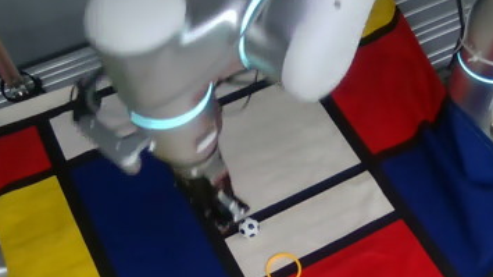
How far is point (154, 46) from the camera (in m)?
0.594
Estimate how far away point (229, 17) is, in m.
0.621
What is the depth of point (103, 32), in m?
0.572
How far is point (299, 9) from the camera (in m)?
0.606
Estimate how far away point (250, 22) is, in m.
0.630
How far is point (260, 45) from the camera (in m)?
0.627
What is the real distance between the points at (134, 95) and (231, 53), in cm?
10.7
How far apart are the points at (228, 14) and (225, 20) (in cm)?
0.6
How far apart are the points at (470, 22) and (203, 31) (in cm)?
56.2
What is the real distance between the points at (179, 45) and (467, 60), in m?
0.608
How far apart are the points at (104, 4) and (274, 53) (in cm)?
15.8
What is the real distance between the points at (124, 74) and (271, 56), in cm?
14.4
